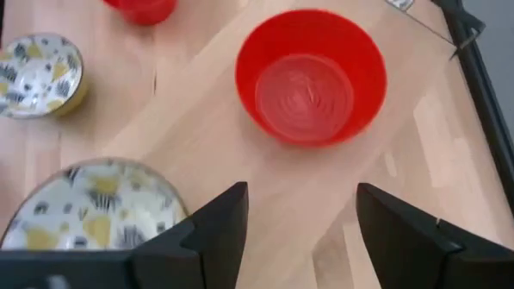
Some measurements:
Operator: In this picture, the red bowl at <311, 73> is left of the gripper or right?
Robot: right
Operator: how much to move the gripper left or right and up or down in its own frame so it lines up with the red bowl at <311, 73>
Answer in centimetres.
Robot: right: 2.2 centimetres and up: 3.5 centimetres
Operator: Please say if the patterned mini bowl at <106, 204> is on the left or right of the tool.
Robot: left
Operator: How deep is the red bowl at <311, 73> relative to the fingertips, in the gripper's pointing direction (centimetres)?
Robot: 17.4 centimetres
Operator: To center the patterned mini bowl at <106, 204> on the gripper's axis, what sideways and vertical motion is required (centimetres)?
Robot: left: 14.8 centimetres and down: 6.0 centimetres
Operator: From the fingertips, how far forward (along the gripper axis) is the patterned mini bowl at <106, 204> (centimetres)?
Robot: 10.1 centimetres
